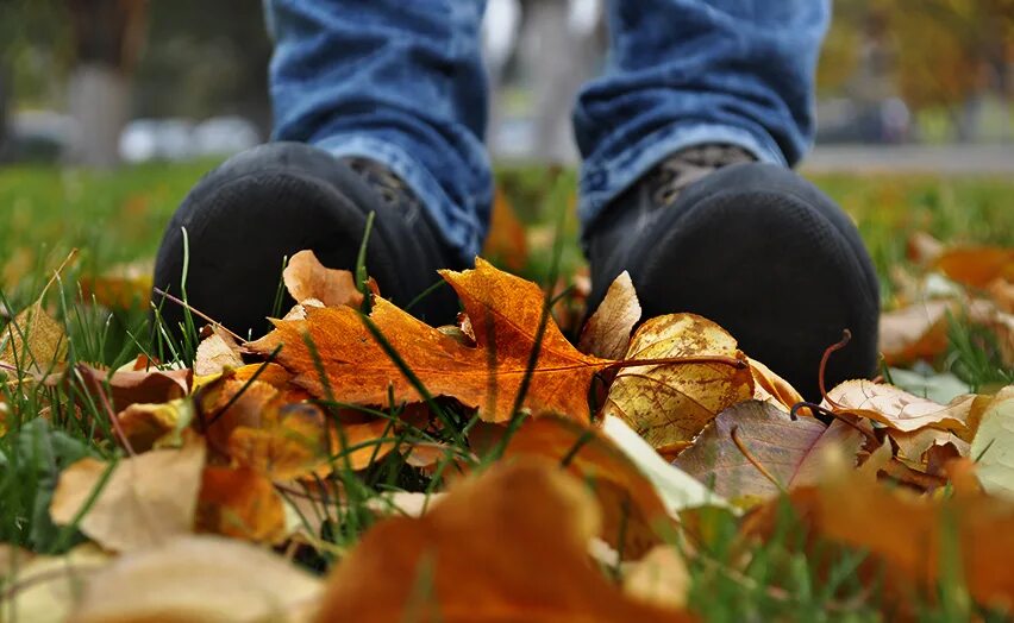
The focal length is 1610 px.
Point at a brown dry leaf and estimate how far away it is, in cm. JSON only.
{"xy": [444, 354], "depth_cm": 53.1}
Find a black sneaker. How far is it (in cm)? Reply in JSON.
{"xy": [290, 224], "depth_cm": 61.1}
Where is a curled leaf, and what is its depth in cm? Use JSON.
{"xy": [132, 497], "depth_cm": 44.9}
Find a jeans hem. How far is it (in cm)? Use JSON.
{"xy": [656, 152], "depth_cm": 70.4}
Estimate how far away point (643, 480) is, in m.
0.448
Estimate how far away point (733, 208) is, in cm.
60.6
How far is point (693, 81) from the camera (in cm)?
72.0
